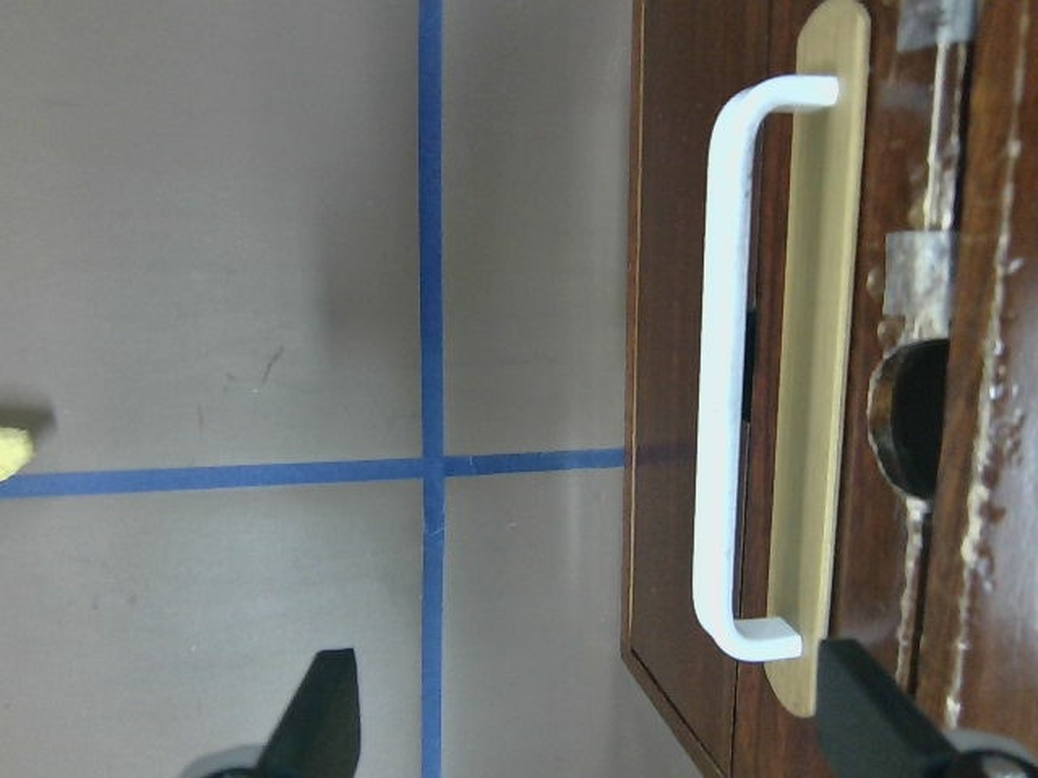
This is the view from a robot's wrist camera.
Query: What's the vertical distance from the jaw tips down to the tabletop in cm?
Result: 20.3cm
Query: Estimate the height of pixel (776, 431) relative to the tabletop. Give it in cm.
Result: 14.5cm
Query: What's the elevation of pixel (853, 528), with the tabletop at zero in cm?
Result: 17.8cm
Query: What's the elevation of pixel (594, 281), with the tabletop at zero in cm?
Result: 0.0cm
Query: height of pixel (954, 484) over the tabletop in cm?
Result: 20.6cm
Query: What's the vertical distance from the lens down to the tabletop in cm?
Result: 34.4cm
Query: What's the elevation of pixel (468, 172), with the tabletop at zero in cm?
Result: 0.0cm
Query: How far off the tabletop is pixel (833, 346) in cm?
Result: 16.8cm
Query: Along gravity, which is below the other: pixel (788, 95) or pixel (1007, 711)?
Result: pixel (788, 95)
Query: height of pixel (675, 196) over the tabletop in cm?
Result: 5.1cm
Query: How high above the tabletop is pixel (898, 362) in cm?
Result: 18.6cm
